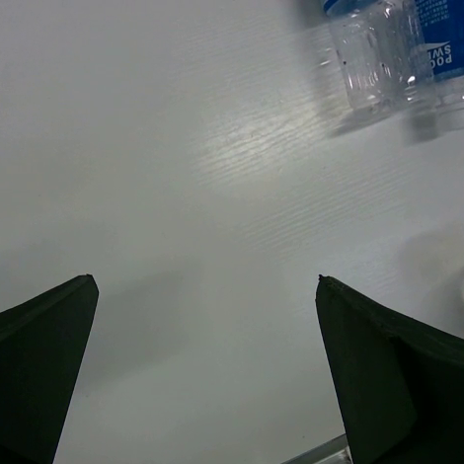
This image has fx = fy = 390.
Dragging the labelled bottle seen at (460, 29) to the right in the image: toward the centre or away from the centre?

Away from the centre

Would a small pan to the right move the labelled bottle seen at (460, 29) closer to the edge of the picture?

No

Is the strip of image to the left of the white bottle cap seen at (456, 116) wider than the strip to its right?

Yes

